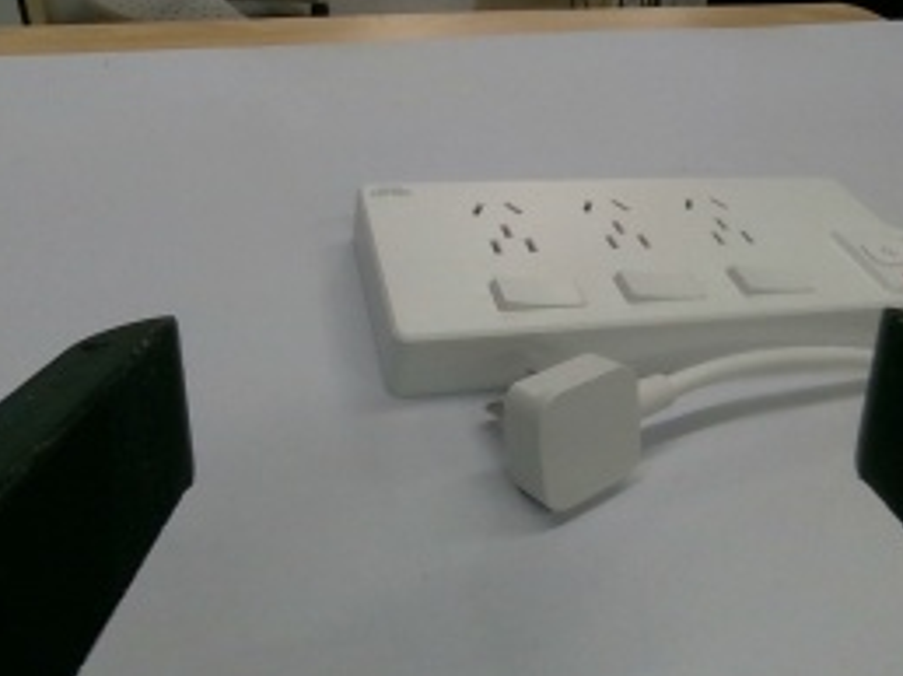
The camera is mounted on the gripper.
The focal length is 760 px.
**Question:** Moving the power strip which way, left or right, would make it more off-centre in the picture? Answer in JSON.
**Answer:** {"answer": "right"}

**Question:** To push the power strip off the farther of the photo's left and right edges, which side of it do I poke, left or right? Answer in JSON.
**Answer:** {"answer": "right"}

